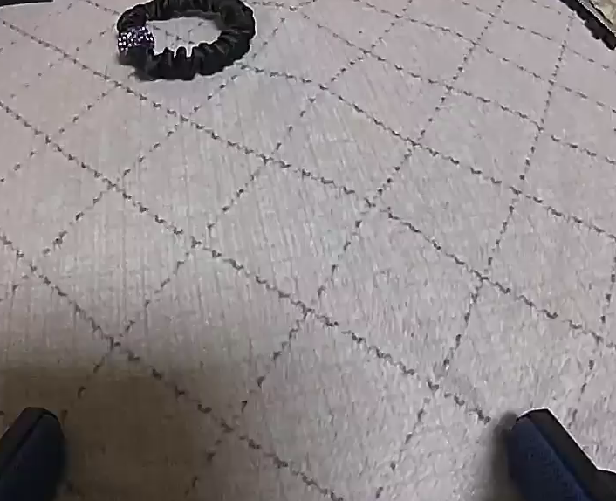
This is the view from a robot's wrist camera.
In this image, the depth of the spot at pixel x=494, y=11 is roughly 22 cm.
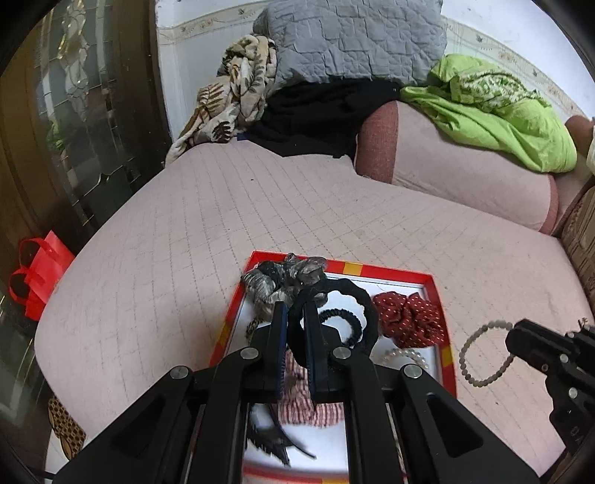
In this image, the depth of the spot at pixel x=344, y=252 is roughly 36 cm.
